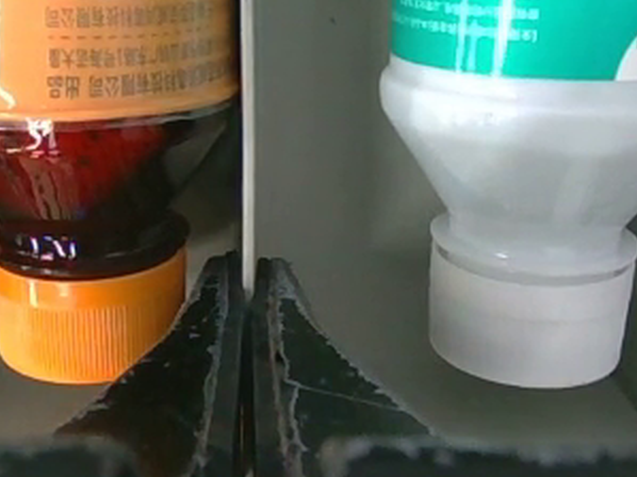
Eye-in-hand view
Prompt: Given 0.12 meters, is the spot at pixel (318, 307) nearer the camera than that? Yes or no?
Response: No.

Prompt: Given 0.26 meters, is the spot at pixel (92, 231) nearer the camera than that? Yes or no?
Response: Yes.

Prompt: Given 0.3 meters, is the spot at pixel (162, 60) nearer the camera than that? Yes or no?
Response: Yes.

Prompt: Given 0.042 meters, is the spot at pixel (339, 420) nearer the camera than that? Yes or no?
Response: No.

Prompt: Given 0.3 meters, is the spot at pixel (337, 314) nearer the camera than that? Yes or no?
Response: Yes.

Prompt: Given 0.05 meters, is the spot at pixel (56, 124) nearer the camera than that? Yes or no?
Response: No.

